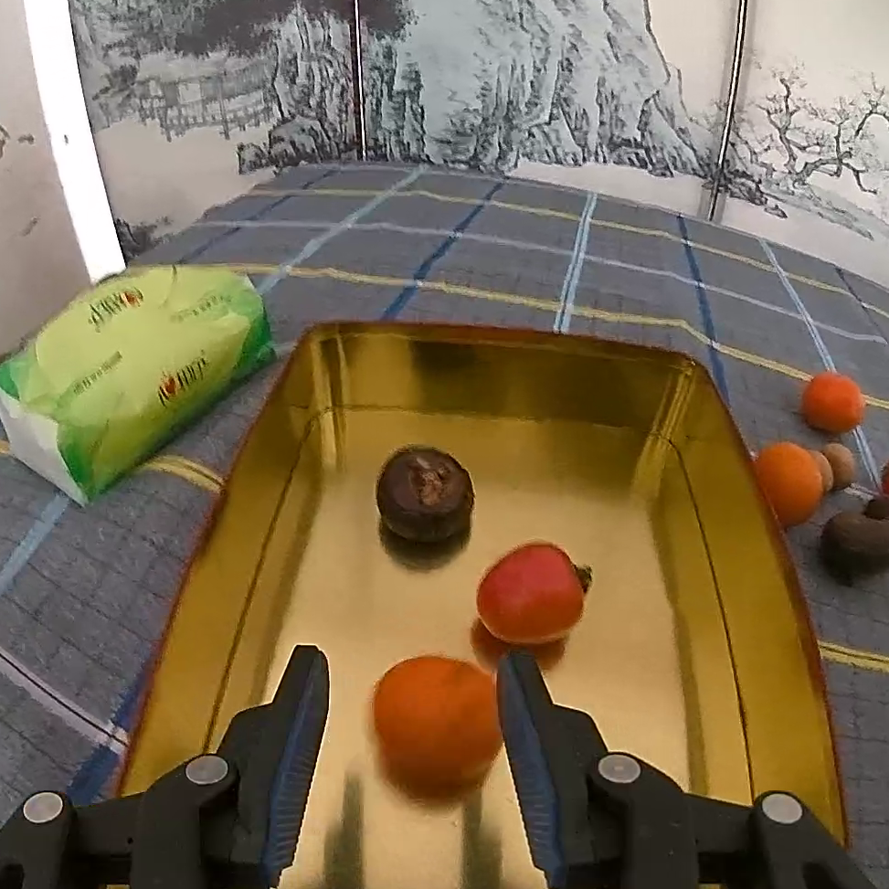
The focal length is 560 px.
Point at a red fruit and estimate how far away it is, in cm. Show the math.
Pixel: (532, 593)
Edge pixels: (500, 639), (565, 553)
Apparent span = sqrt((565 - 500)^2 + (639 - 553)^2) = 108 px
Real span: about 3.4 cm
Distance from the camera = focal length * real span / apparent span = 560 * 3.4 / 108 = 17.6 cm
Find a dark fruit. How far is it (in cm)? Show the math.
Pixel: (425, 490)
Edge pixels: (375, 494), (473, 494)
Apparent span = 473 - 375 = 98 px
Real span: about 3.6 cm
Distance from the camera = focal length * real span / apparent span = 560 * 3.6 / 98 = 20.6 cm
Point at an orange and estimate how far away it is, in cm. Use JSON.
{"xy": [790, 481], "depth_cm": 19.9}
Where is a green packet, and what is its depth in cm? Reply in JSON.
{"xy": [141, 354], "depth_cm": 22.4}
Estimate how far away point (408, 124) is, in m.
0.629
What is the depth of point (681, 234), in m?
0.473
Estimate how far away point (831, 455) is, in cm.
22.3
